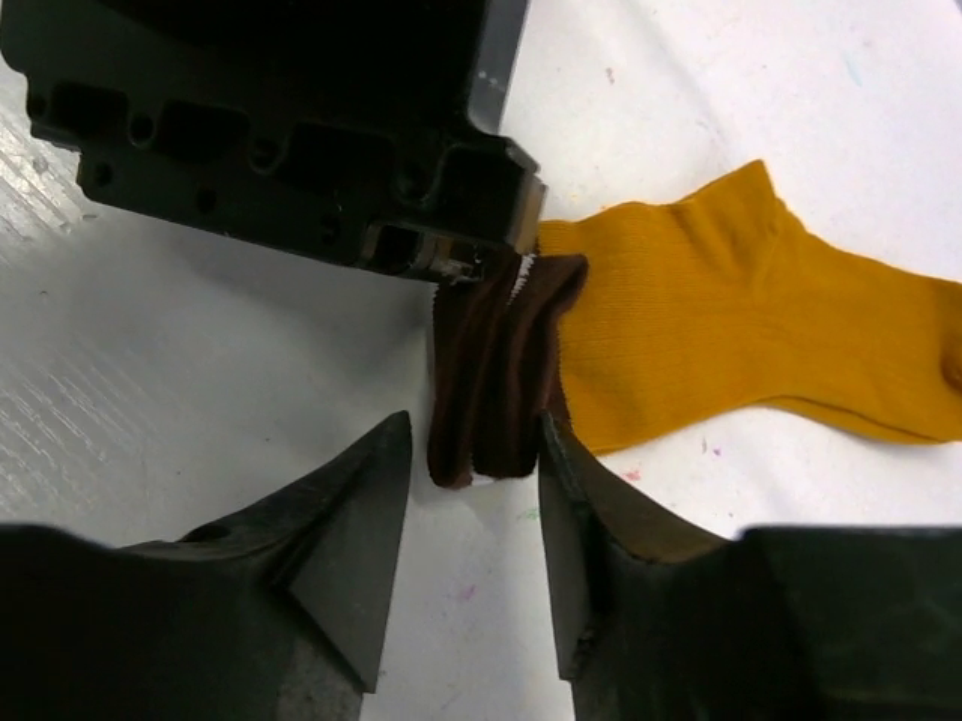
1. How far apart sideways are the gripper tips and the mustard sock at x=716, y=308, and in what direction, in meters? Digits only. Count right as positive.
0.087
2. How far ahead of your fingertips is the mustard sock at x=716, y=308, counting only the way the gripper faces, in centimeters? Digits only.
7.2
